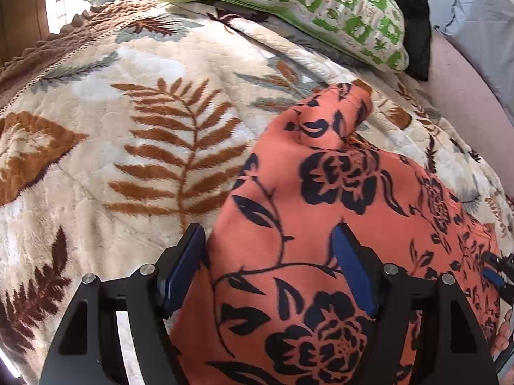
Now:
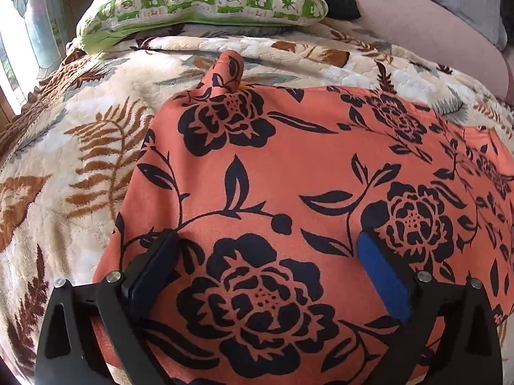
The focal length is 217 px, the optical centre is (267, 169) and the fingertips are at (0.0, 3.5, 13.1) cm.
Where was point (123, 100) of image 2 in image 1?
[198, 80]
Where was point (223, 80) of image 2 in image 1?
[346, 125]
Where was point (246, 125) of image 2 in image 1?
[358, 182]
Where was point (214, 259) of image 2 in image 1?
[311, 309]
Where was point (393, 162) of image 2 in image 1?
[430, 249]
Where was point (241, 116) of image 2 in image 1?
[360, 171]
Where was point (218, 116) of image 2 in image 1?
[340, 168]
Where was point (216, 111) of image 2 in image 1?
[341, 163]
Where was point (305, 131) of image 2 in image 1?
[391, 209]
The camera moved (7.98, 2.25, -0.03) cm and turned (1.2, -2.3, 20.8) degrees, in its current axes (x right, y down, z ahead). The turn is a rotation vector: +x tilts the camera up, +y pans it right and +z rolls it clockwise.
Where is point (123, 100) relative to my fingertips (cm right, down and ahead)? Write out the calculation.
In image 1: (198, 80)
Lens distortion: too large to triangulate
Depth ≈ 20.6 cm
Right of the camera ≈ -17.1 cm
Down from the camera ≈ -8.2 cm
Offset = (right, down, depth) − fingertips = (-17.1, -8.2, 20.6) − (0.0, 3.5, 13.1) = (-17.1, -11.7, 7.5) cm
Between the fingers? no
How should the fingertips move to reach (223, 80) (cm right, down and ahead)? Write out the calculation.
In image 1: (346, 125)
Lens distortion: small
With the camera's turn undone = (346, 125) rotated by (-1.2, 2.3, -20.8) degrees = (335, 102)
Parallax in x = 335 − 223 = 112 px
Pixels from centre = 335 − 267 = 68 px
Depth = (focal length × move right − pixels from centre × move ahead) / parallax = (217 × 7.98 − 68 × (-0.03)) / 112 = (1731.66 − (-2.04)) / 112 = 1733.7 / 112 = 15.5 cm
Right of the camera ≈ -3.4 cm
Down from the camera ≈ -6.9 cm
Offset = (right, down, depth) − fingertips = (-3.4, -6.9, 15.5) − (0.0, 3.5, 13.1) = (-3.4, -10.4, 2.4) cm
Between the fingers? no
